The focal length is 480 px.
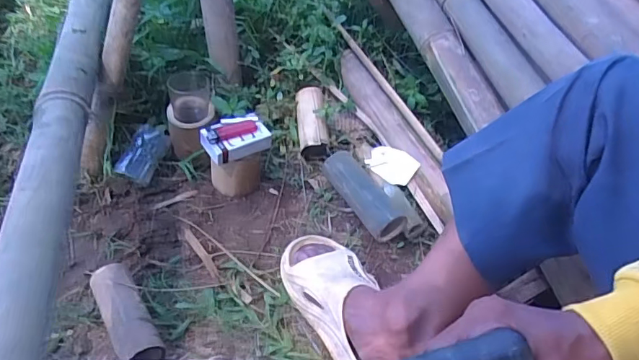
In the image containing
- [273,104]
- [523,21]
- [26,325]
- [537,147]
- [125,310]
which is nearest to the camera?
[26,325]

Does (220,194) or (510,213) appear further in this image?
(220,194)

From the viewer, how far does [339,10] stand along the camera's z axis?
1032 millimetres

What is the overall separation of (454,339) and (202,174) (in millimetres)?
608

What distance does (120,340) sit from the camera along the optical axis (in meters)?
0.581

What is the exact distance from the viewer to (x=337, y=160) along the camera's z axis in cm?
81.4

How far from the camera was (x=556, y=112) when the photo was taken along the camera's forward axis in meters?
0.474

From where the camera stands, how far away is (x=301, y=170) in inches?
34.23

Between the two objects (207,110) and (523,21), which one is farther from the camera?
(207,110)

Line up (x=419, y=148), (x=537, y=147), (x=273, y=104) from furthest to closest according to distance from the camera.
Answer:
(x=273, y=104)
(x=419, y=148)
(x=537, y=147)

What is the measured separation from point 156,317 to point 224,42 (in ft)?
1.628

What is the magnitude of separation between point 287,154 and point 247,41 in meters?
0.241

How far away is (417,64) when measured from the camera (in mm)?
1029

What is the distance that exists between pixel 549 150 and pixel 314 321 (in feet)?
1.208

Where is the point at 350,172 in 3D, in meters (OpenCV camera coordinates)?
(0.052, -0.012, 0.803)

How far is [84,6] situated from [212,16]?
0.203 metres

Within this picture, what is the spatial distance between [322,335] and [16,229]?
0.380 metres

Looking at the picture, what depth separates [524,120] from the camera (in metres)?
0.523

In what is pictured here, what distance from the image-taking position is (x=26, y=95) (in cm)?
82.6

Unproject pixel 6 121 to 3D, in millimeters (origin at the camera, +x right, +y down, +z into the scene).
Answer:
(-531, -100, 817)

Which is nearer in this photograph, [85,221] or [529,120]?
[529,120]

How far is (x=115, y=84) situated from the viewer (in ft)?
2.479

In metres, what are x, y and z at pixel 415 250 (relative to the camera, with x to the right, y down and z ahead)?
(0.156, 0.114, 0.771)
